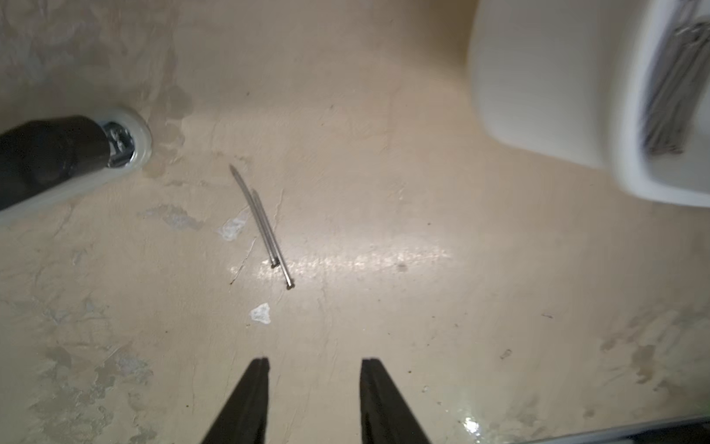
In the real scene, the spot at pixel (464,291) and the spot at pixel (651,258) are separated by 0.178 m, point to point.
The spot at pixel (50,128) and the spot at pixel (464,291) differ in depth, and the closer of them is the spot at pixel (50,128).
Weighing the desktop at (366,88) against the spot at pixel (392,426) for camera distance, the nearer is the spot at pixel (392,426).
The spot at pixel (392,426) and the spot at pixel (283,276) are 0.165 m apart.
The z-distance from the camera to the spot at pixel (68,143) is 0.116 m.
